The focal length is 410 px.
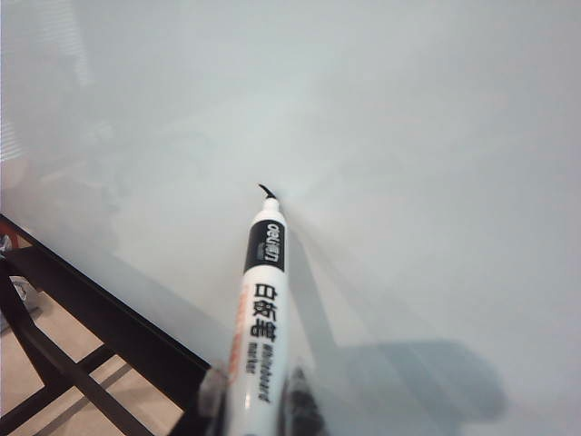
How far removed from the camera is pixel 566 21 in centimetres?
11.0
